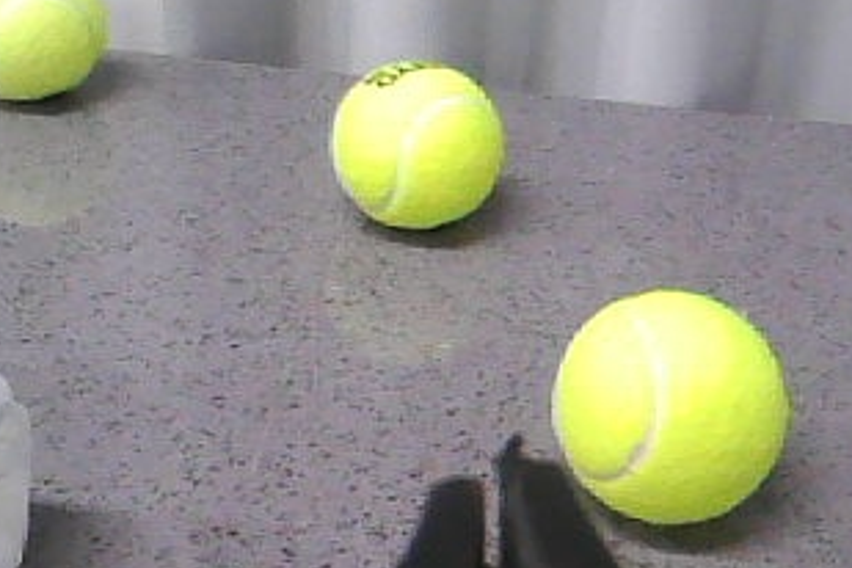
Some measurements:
- the ball @ (671, 409) breadth: 6.6 cm.
- viewer distance to the ball @ (671, 409): 36.8 cm.
